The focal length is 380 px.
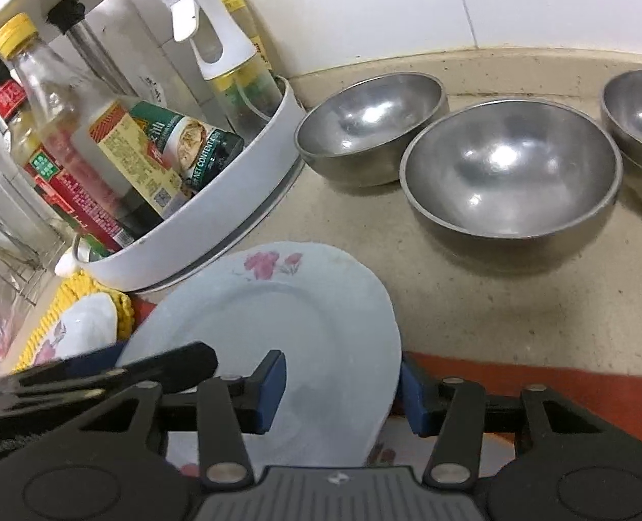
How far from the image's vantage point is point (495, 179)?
205mm

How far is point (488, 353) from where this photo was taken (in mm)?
168

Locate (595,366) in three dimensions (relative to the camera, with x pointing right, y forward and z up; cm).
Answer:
(12.5, 13.6, -4.8)

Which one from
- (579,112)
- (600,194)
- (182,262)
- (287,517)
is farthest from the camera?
(182,262)

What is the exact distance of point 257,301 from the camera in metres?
0.199

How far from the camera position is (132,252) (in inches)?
11.16

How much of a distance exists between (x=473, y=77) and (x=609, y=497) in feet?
1.159

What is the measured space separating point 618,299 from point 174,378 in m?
0.212

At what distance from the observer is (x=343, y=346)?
0.509 feet

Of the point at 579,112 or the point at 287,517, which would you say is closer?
the point at 287,517

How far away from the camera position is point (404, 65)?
0.338 m

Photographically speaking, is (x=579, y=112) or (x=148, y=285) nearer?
(x=579, y=112)

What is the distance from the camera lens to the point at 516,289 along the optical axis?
0.182m

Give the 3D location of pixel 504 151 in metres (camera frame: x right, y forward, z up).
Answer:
(0.110, 0.203, 0.067)

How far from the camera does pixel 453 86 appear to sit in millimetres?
324

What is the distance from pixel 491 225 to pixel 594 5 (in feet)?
0.736

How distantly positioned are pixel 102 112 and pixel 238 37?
5.22 inches

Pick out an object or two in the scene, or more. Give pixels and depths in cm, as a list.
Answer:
- bowls (513, 173): 19.9 cm
